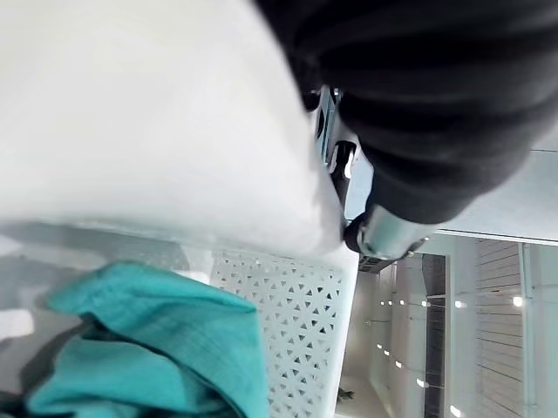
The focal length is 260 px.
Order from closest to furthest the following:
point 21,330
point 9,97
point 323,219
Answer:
point 9,97, point 21,330, point 323,219

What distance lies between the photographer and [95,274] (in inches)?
2.90

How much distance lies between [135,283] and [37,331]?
2.3cm

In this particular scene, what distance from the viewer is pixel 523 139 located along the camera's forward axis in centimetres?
4.5

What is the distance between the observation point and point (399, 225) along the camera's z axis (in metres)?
0.073

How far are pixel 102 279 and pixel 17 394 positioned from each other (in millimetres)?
29

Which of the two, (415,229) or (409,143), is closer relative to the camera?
(409,143)

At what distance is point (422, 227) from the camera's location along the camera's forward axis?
0.071 metres

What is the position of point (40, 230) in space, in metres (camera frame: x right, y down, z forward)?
(-0.060, 0.003, 0.064)

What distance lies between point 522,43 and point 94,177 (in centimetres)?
7.1

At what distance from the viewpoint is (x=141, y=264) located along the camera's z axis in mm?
83

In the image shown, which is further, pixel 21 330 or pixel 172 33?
pixel 21 330

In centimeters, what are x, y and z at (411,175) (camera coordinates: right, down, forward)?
(2.6, -0.9, 5.5)

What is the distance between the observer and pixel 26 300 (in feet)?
0.205

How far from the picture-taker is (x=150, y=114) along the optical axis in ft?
0.147

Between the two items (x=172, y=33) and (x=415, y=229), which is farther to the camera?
(x=415, y=229)

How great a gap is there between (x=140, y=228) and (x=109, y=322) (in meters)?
0.031

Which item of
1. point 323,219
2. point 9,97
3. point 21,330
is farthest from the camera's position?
point 323,219

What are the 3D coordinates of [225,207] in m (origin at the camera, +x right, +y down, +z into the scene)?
(-0.016, -0.003, 0.068)

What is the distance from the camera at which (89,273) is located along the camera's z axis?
0.246 feet

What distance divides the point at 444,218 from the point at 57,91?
81 millimetres

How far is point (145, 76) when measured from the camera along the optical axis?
0.041 m
